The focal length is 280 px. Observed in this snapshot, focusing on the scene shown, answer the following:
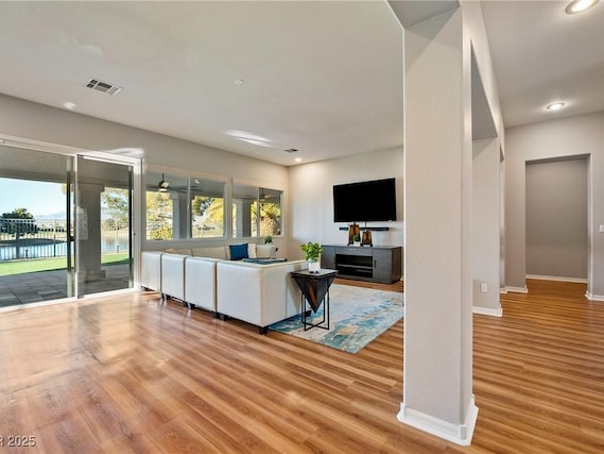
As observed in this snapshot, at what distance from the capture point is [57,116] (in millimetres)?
4419

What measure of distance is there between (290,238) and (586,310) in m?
6.20

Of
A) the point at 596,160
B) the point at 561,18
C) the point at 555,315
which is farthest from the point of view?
the point at 596,160

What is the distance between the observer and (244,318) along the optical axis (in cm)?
321

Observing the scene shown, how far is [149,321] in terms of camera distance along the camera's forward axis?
3.59 meters

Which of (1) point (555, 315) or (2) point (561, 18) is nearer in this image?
(2) point (561, 18)

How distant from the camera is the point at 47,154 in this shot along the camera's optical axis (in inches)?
174

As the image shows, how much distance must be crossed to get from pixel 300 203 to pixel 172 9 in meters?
5.79

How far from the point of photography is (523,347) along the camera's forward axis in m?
2.61

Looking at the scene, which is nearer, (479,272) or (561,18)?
(561,18)

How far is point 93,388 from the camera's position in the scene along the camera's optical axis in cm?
212

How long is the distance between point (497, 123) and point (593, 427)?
125 inches

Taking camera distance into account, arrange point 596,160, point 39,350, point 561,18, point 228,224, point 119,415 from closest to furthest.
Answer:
point 119,415 → point 561,18 → point 39,350 → point 596,160 → point 228,224

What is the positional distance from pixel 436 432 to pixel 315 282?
5.80 ft

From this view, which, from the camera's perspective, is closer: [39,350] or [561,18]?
[561,18]

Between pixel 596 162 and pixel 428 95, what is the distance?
4.68 metres

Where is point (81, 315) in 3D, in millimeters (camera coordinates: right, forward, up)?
(-2905, 3885, -1163)

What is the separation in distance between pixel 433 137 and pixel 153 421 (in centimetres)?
234

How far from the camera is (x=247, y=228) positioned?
724cm

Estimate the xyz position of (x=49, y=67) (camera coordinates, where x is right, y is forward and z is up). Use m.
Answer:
(-2.78, 3.26, 1.76)

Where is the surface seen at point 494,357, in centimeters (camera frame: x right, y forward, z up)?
(171, 243, -116)

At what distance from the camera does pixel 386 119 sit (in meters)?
4.63

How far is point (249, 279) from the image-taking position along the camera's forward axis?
123 inches
